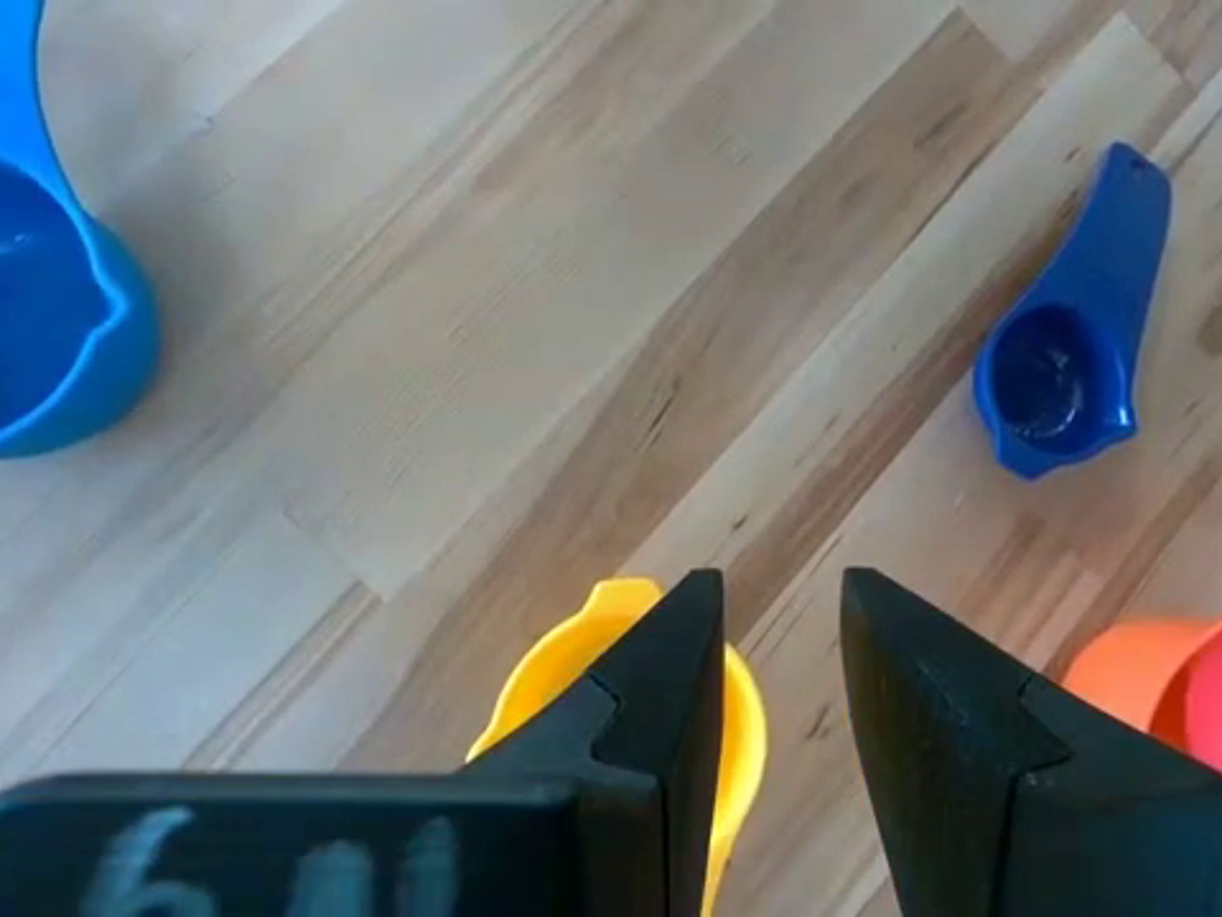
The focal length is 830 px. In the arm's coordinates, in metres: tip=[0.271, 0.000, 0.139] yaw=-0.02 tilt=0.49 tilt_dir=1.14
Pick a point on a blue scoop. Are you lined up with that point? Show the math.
Blue scoop: pixel (24, 291)
Spot straight below the gripper: (649, 576)
Offset right in the picture ~ -0.174 m
Offset up in the picture ~ 0.080 m
Picture right, in the arm's axes = (cos(yaw), sin(yaw)) = (cos(-0.02), sin(-0.02)) = (1.000, -0.020)
Picture up, in the arm's axes = (-sin(yaw), cos(yaw)) = (0.020, 1.000)
Move = offset right * picture right + offset up * picture up = -0.174 * (1.000, -0.020) + 0.080 * (0.020, 1.000) = (-0.172, 0.083) m
New position = tip + move = (0.271, 0.000) + (-0.172, 0.083) = (0.099, 0.083) m
Length of the move = sqrt((-0.172)**2 + 0.083**2) = 0.191 m
Lined up (within 0.02 m)? 0.191 >= 0.02, so no
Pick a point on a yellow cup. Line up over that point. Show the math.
Yellow cup: pixel (612, 599)
Spot straight below the gripper: (649, 576)
Offset right in the picture ~ -0.014 m
Offset up in the picture ~ -0.004 m
Picture right, in the arm's axes = (cos(yaw), sin(yaw)) = (cos(-0.02), sin(-0.02)) = (1.000, -0.020)
Picture up, in the arm's axes = (-sin(yaw), cos(yaw)) = (0.020, 1.000)
Move = offset right * picture right + offset up * picture up = -0.014 * (1.000, -0.020) + (-0.004) * (0.020, 1.000) = (-0.014, -0.004) m
New position = tip + move = (0.271, 0.000) + (-0.014, -0.004) = (0.257, -0.004) m
Length of the move = sqrt((-0.014)**2 + (-0.004)**2) = 0.015 m
Lined up before the move (within 0.02 m)? 0.015 < 0.02, so yes
